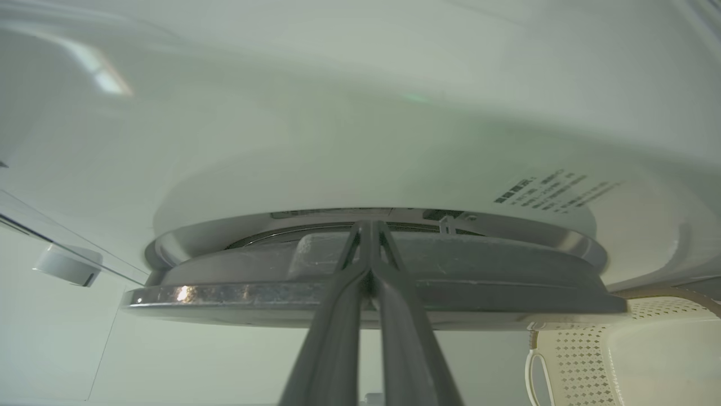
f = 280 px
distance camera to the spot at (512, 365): 62.0 centimetres
